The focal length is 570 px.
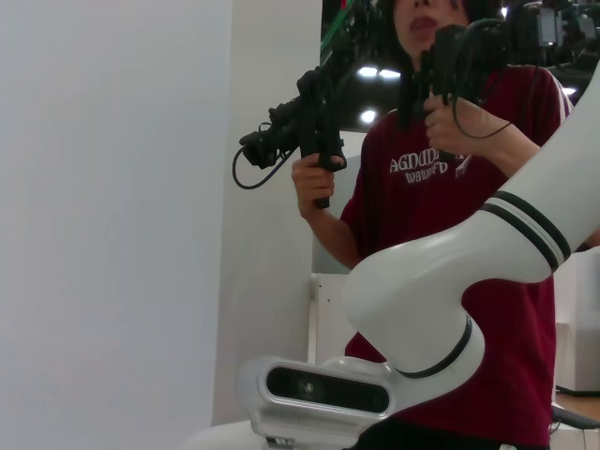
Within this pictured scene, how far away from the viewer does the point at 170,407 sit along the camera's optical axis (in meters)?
0.72

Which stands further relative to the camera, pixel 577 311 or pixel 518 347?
pixel 577 311

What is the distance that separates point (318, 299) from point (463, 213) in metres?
1.01

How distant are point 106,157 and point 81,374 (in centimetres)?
26.5

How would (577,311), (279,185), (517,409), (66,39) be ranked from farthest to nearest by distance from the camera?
1. (577,311)
2. (279,185)
3. (517,409)
4. (66,39)

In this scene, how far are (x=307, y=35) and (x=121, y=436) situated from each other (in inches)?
60.92

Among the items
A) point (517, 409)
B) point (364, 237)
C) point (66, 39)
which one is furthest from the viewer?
point (364, 237)

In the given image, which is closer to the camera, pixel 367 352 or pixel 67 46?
pixel 67 46

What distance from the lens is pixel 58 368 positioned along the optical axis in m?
0.69

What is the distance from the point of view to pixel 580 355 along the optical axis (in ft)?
10.76

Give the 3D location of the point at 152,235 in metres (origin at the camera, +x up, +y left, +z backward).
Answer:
(-0.010, 0.179, -0.724)

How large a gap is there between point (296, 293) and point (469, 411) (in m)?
0.98

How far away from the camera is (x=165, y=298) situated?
2.386 feet

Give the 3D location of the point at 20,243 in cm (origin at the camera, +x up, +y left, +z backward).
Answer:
(-1.8, 32.3, -68.0)

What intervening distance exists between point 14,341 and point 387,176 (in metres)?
0.69

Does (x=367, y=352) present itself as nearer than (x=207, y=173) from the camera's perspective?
No

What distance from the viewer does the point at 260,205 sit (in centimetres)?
188.4

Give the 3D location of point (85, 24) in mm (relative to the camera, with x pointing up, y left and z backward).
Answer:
(249, 255, -706)

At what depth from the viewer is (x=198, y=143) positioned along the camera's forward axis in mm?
743

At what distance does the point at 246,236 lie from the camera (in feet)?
6.13

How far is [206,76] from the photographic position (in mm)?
747

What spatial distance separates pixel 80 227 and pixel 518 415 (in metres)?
0.74

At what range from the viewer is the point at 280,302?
1896 millimetres
